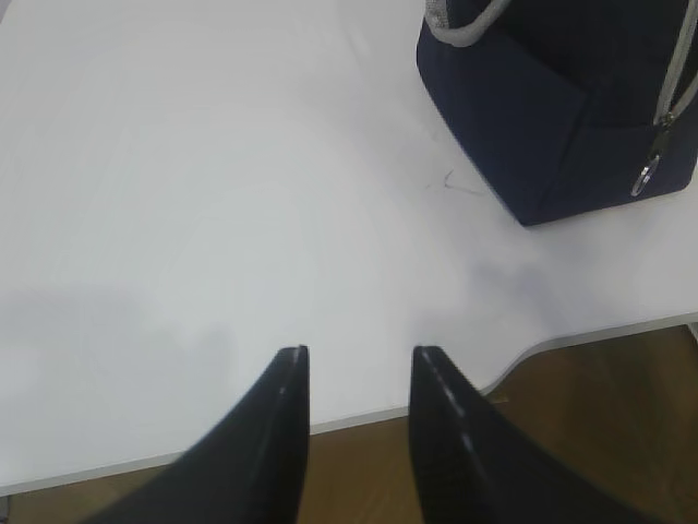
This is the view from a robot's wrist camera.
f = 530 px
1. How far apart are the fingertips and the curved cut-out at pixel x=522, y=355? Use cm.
26.1
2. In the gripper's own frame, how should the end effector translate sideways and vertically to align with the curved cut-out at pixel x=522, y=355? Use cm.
11.0 right, 11.8 down
